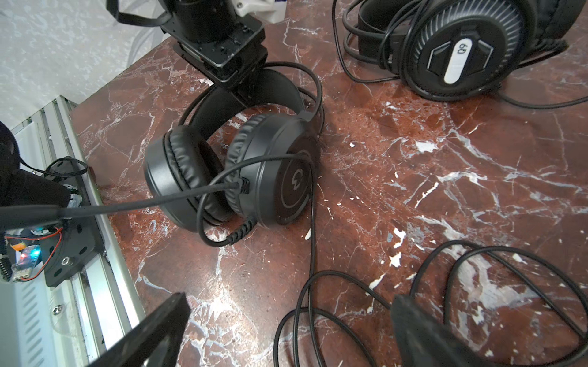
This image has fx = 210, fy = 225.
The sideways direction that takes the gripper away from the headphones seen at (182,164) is right.
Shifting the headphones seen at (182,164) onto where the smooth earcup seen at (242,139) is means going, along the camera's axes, 4.8 centimetres to the right, 1.9 centimetres up and 0.2 centimetres back.
